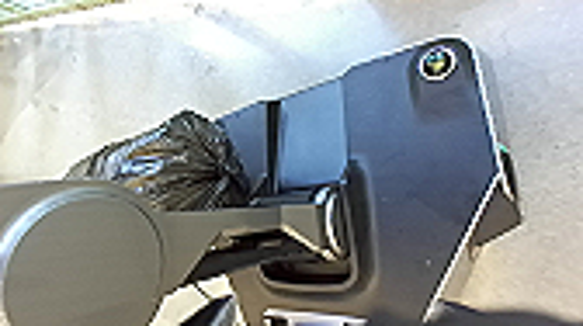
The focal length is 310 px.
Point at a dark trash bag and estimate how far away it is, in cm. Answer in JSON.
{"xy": [178, 164], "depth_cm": 46.9}
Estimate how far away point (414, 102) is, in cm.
51.1
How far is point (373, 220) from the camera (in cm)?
52.5
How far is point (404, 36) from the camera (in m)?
0.812
